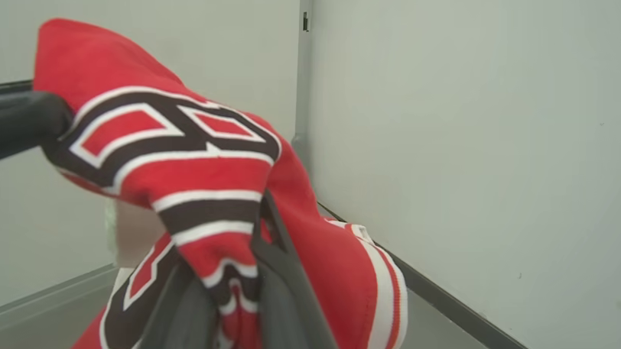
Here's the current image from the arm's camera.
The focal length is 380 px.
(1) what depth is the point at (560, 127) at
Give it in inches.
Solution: roughly 20.4 in
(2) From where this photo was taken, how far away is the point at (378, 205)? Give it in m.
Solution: roughly 0.821 m
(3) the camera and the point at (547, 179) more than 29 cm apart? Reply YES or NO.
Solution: YES
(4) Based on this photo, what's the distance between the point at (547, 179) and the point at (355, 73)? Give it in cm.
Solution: roughly 39.0 cm
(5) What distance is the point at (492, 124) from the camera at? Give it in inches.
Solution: roughly 23.1 in
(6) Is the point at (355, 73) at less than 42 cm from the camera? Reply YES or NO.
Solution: NO
